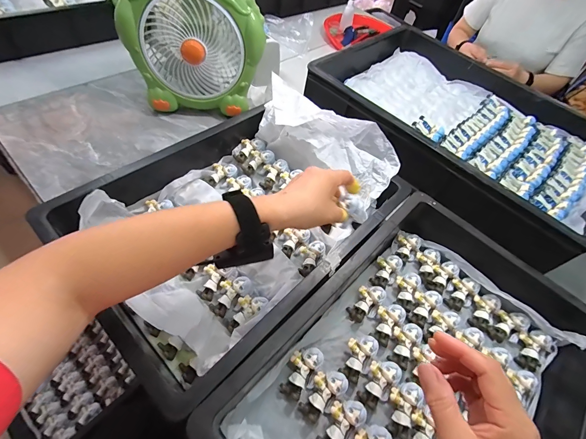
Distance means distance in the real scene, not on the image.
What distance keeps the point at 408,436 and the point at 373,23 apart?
1.166 metres

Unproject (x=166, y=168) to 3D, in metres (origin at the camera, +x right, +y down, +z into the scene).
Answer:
(-0.203, -0.082, 0.479)

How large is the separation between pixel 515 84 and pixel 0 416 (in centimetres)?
95.5

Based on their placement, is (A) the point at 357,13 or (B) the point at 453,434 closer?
(B) the point at 453,434

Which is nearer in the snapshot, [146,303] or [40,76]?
[146,303]

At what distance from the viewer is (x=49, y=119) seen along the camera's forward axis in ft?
2.077

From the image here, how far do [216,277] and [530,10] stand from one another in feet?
4.019

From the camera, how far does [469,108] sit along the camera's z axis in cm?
73.2

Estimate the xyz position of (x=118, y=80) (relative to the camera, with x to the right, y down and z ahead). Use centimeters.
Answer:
(-43.4, -34.6, 74.6)

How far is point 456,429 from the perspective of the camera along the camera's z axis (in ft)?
0.718

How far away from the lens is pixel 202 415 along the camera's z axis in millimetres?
272

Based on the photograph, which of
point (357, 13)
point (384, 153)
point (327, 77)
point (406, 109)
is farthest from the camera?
point (357, 13)

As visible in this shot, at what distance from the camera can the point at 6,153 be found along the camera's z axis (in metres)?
0.586

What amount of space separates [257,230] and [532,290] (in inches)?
17.76

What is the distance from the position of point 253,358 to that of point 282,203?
161mm

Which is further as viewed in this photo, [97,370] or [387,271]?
[97,370]

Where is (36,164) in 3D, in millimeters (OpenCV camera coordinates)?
(-481, -104, 562)

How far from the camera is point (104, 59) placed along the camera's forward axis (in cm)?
84.5

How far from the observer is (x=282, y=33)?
3.037 feet

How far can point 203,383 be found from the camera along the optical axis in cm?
28.9

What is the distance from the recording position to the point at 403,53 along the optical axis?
0.804 meters

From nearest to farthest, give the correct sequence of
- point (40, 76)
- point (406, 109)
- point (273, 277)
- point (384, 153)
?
point (273, 277) < point (384, 153) < point (406, 109) < point (40, 76)

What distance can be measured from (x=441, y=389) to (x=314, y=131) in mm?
409
